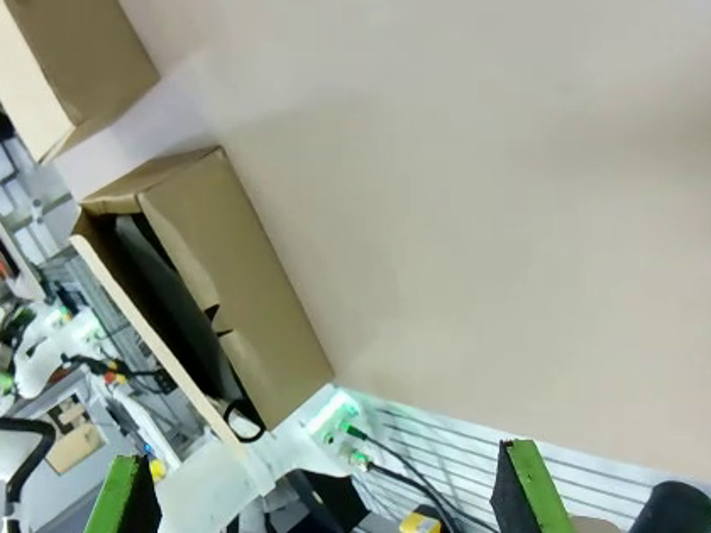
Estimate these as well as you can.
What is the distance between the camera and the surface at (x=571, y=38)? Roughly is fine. 23 cm.
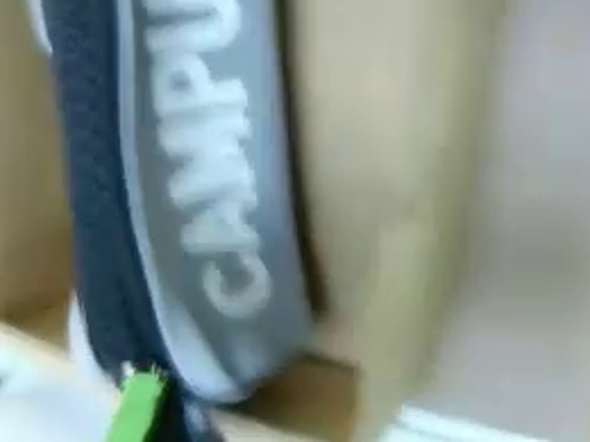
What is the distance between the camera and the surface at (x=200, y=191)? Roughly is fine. 29 cm.
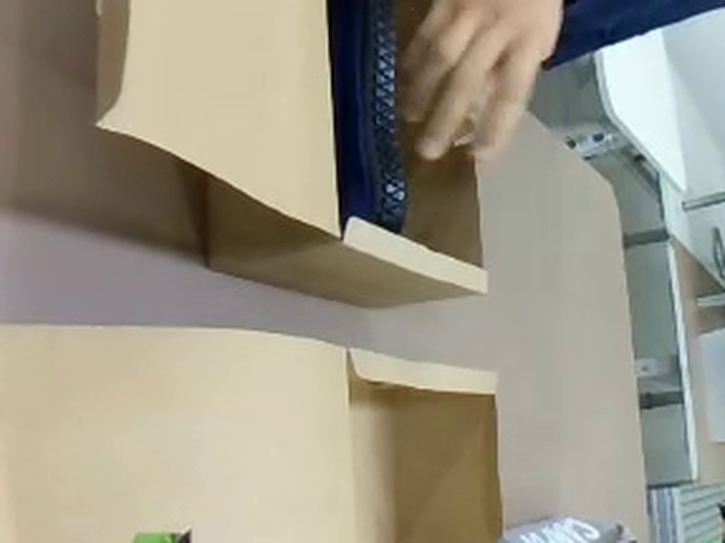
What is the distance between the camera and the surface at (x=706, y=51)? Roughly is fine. 305 cm.
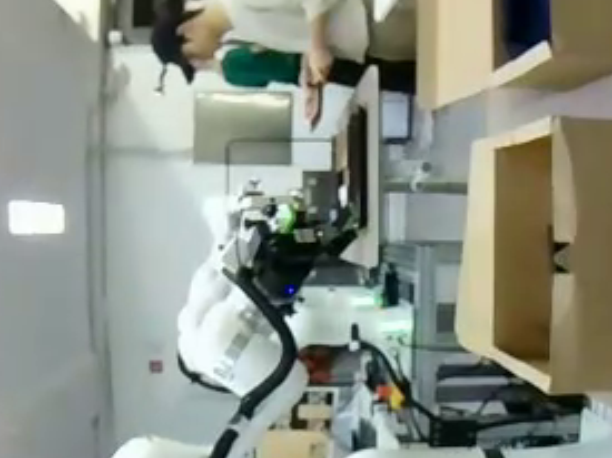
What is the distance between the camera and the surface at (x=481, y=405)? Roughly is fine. 287 cm.
